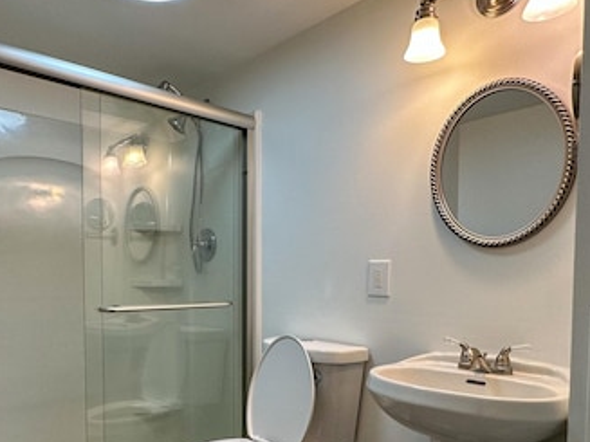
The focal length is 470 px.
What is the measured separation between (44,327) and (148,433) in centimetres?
82

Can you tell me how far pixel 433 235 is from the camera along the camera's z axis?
174 cm

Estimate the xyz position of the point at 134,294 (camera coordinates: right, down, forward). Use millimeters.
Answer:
(-765, 351, 2074)

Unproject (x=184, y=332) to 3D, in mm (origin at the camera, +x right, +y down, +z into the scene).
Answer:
(-557, 563, 2206)

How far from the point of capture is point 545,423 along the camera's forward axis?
46.1 inches

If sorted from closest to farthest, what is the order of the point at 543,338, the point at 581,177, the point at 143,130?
the point at 581,177
the point at 543,338
the point at 143,130

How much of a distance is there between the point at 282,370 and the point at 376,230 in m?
0.66

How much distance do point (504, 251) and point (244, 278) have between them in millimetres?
1148

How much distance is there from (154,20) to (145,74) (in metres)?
0.53

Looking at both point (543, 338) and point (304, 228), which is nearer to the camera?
point (543, 338)

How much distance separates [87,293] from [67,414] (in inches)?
31.5

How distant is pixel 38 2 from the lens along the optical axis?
5.99ft

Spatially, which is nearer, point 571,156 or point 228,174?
point 571,156

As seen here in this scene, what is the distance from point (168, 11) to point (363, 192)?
1043 millimetres

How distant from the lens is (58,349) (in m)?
2.26

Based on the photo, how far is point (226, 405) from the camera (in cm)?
226

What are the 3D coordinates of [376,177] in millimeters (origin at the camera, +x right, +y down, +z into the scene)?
(279, -140, 1895)

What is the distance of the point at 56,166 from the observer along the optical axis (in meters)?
2.34

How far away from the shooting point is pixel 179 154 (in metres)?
2.27

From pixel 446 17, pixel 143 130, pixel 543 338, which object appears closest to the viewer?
pixel 543 338

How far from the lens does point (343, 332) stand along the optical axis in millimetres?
1909

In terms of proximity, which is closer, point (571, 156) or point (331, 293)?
point (571, 156)

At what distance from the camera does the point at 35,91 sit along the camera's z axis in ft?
7.41
